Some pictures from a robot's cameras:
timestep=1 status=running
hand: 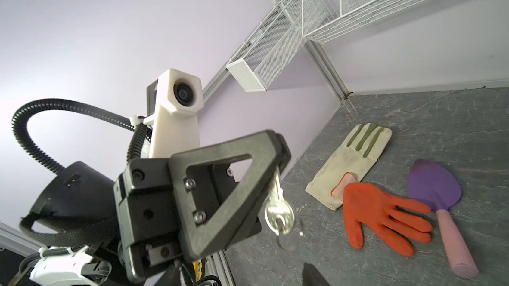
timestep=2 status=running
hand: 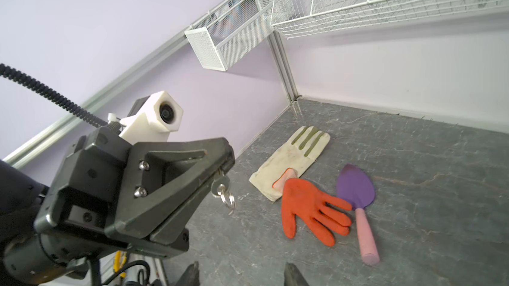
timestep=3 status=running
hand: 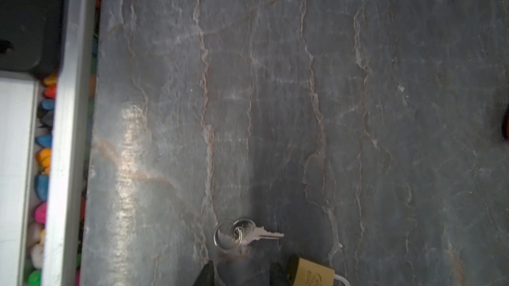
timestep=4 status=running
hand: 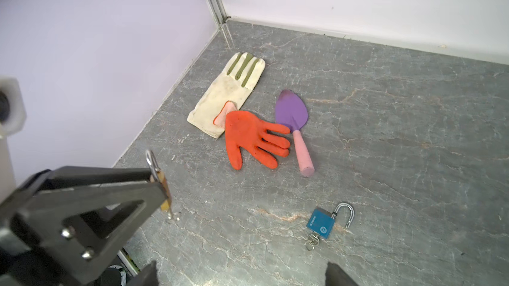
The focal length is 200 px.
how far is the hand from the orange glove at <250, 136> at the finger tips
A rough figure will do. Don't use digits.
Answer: Thirty-eight centimetres.
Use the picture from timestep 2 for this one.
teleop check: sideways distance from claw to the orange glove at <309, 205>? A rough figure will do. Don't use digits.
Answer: Right by sixteen centimetres.
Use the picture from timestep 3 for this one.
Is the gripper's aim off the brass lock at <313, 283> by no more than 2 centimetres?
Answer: No.
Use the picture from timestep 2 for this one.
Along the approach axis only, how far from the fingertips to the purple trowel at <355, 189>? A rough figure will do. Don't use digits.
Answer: Thirty centimetres.
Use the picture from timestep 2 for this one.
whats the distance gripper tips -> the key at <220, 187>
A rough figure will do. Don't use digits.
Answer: Five centimetres.
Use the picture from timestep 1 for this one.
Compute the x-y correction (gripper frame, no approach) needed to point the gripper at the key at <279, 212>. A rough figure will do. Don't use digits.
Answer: Right by two centimetres, up by two centimetres.
